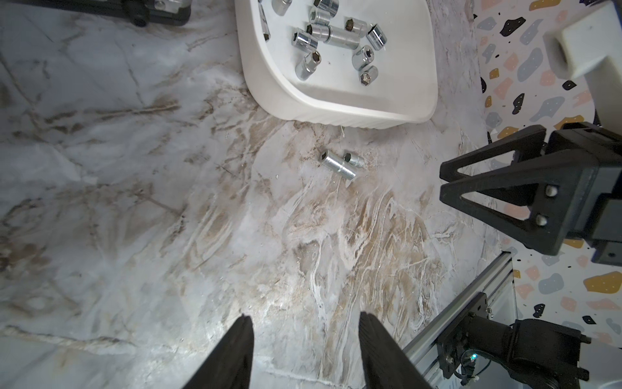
Operator: Gripper needs to go left or right to reach the small chrome socket at (368, 75)?
Robot: right
Operator: Along the line the hand is pointing, how far ahead of the fingertips does the small chrome socket at (368, 75) lie in millimeters? Leave out the unit.
Robot: 255
Operator: Point the gripper at the small chrome socket at (368, 75): going by the camera picture, up or down?
Robot: up
